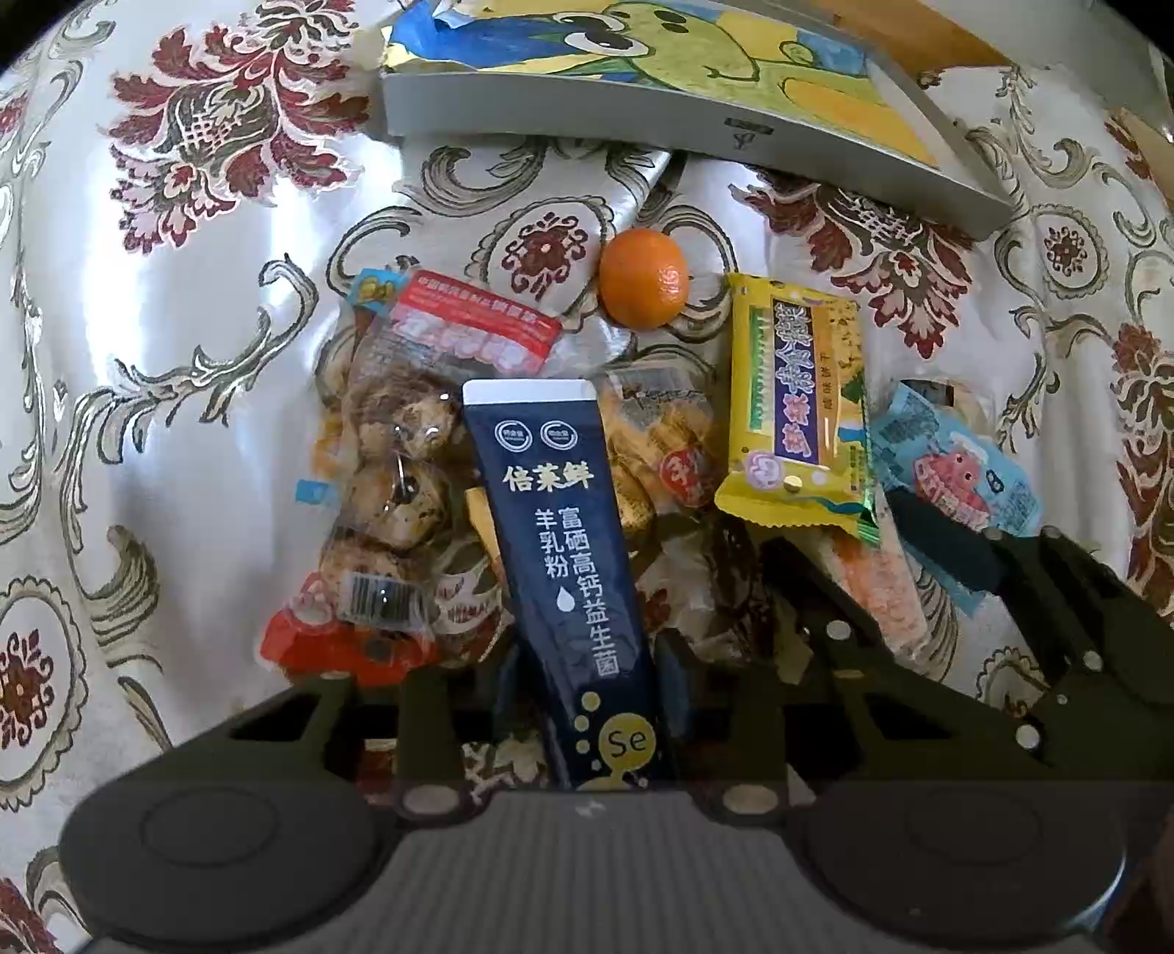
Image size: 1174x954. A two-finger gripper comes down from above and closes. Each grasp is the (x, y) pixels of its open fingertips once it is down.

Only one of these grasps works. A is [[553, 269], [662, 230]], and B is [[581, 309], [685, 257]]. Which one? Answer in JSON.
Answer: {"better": "B", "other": "slips"}

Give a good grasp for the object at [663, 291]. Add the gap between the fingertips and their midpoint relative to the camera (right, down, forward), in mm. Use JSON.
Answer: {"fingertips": [[551, 297], [683, 239]], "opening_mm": 64, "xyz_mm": [11, -90, 187]}

